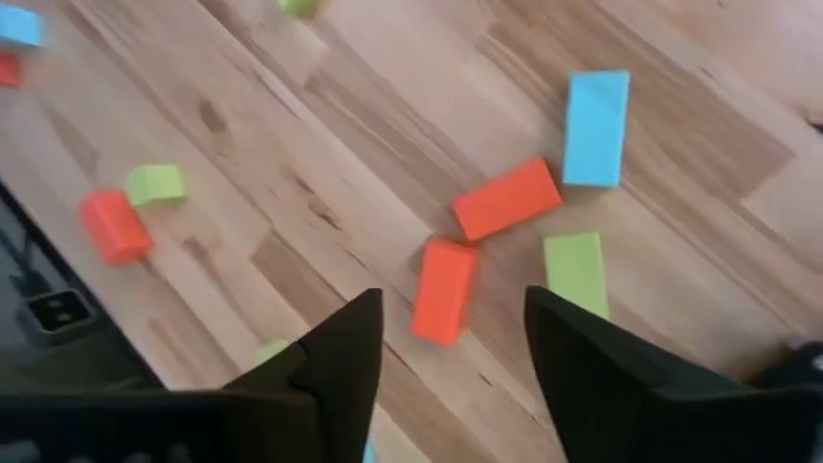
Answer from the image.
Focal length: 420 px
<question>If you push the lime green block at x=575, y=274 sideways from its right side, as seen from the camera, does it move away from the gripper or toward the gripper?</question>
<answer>toward the gripper</answer>
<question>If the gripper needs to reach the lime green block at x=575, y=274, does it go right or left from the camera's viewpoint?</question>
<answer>right</answer>
